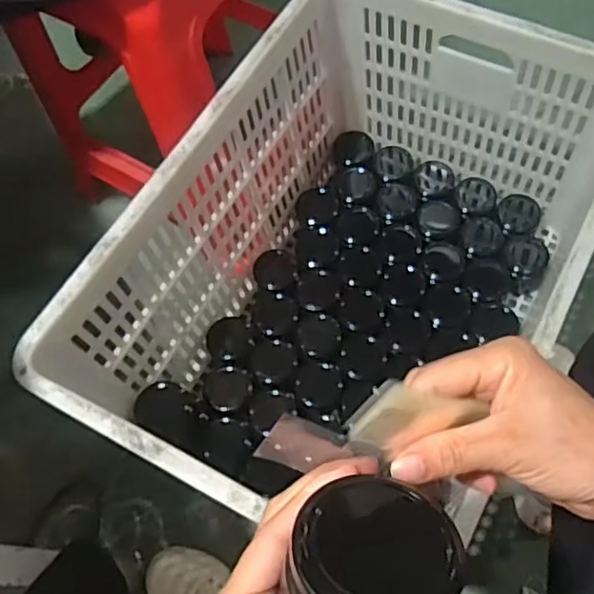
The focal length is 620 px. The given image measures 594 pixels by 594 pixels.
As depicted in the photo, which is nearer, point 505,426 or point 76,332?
point 505,426

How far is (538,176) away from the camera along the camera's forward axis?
84.9cm

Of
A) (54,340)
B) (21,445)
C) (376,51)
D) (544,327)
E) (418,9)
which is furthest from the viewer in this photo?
(21,445)

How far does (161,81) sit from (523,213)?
1.907 ft

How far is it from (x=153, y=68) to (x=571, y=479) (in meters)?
0.596

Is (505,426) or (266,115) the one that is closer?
(505,426)

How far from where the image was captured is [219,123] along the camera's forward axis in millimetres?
684

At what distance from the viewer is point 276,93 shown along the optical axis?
30.09 inches

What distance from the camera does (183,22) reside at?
0.652 m

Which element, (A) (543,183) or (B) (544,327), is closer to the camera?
(B) (544,327)

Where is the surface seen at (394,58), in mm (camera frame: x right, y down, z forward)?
(131, -319, 814)

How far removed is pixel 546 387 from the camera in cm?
26.4

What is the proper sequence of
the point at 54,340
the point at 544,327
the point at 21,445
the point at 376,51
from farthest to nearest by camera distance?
the point at 21,445
the point at 376,51
the point at 54,340
the point at 544,327

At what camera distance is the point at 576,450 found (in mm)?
254

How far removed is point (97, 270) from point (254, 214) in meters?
0.285

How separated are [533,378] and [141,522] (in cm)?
68.7

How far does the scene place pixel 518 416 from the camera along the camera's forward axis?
264mm

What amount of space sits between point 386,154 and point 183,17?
0.473m

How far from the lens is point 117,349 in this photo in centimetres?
71.6

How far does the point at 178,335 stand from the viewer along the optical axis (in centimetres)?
82.8

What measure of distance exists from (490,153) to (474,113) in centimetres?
7.0

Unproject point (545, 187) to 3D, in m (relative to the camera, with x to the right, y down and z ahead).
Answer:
(0.357, -0.158, 0.857)

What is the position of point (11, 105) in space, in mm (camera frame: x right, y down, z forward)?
(-496, -339, 1139)
